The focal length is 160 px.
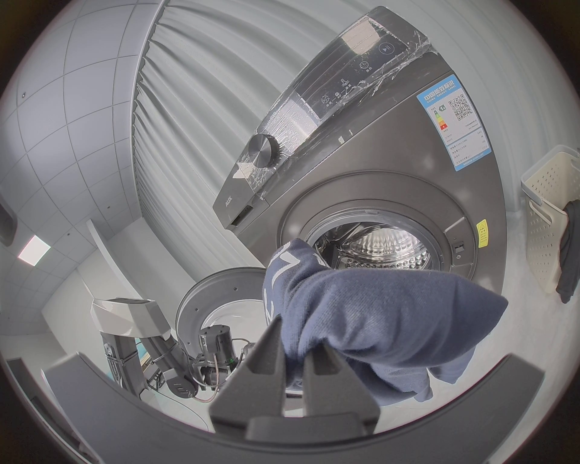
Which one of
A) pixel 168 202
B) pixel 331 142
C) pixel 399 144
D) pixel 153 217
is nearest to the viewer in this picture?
pixel 399 144

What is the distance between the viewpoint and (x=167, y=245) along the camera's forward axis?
3.188 meters

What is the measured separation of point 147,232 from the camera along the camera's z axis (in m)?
3.164

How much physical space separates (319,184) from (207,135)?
1.057m

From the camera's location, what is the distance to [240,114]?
28.63 inches

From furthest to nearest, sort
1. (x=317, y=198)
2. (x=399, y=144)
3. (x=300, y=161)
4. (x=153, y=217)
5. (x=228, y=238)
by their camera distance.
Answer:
(x=153, y=217) → (x=228, y=238) → (x=317, y=198) → (x=300, y=161) → (x=399, y=144)

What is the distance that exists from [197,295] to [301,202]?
0.357 m

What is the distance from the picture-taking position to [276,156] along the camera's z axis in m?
0.249

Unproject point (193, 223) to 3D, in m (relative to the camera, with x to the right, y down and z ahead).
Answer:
(-1.165, -0.092, 1.703)

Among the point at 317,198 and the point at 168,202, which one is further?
the point at 168,202

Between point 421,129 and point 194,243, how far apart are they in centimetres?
247.0

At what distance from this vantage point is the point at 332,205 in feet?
0.916

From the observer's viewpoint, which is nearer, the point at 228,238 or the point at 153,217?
the point at 228,238

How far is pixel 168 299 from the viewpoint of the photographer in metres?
2.931

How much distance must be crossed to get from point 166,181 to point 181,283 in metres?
2.821

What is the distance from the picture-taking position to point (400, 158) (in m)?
0.172

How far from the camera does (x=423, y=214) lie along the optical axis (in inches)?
8.04

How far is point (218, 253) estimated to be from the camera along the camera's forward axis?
1.777 meters

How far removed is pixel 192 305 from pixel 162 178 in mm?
1944

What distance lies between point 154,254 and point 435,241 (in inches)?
184.11

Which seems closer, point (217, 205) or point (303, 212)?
point (303, 212)

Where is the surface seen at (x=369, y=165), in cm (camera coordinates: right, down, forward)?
(11.3, -9.5, 19.9)

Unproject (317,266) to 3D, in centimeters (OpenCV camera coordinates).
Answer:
(1.6, 2.1, 9.3)
